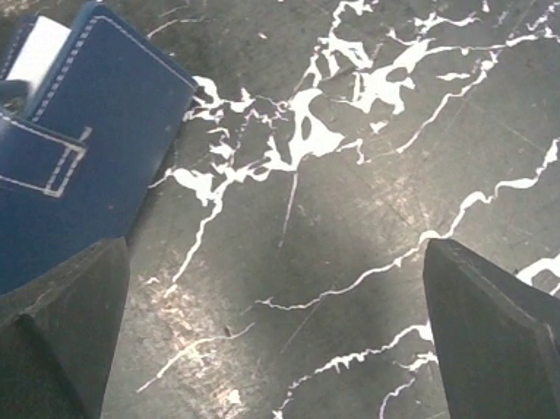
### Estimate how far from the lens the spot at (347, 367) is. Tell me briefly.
The camera is 25.2 centimeters from the spot at (347, 367).

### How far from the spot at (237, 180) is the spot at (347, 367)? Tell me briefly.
Just about 8.6 centimeters.

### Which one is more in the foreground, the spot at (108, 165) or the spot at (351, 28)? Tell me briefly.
The spot at (108, 165) sits closer.

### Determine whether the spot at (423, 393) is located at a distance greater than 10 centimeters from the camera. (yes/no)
yes

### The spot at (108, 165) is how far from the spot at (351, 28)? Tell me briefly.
Around 11.3 centimeters.

